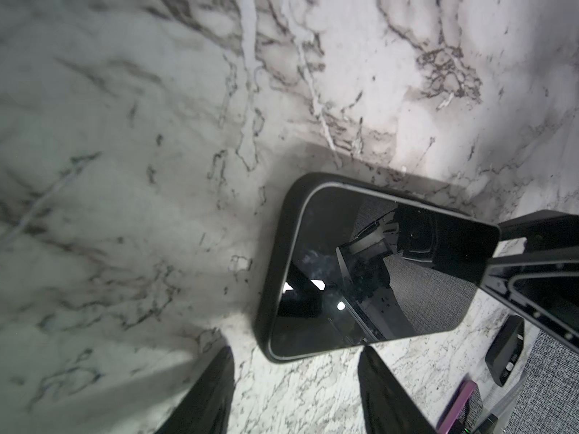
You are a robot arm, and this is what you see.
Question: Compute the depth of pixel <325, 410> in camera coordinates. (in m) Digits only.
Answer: 0.142

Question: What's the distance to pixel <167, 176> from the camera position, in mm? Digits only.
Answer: 70

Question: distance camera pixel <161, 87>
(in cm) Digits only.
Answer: 6.5

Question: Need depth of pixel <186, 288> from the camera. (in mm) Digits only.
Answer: 81

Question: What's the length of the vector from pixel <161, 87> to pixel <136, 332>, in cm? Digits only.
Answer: 6.8

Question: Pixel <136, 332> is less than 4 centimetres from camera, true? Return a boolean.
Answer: False

